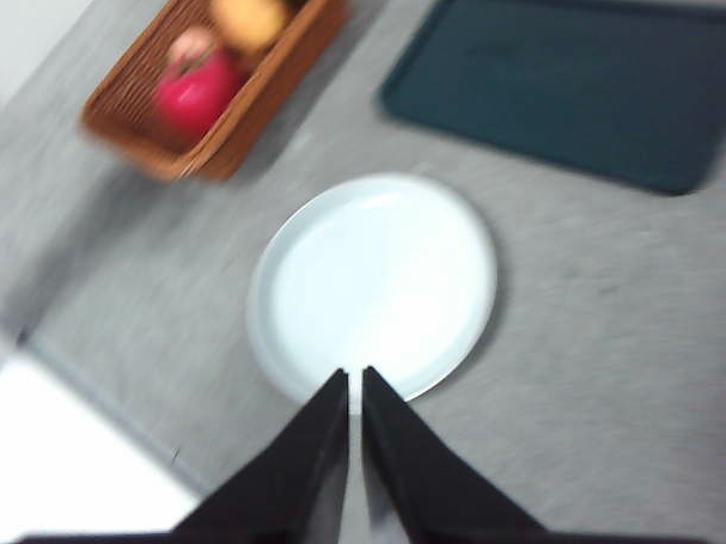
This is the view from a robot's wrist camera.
1. Starting at the plate at [374, 283] in the picture, would you move down or up to reach the tomato at [197, 89]?
Up
2. If the tomato at [197, 89] stays put, which way does the plate at [374, 283] go to reach it, right or left?
Left
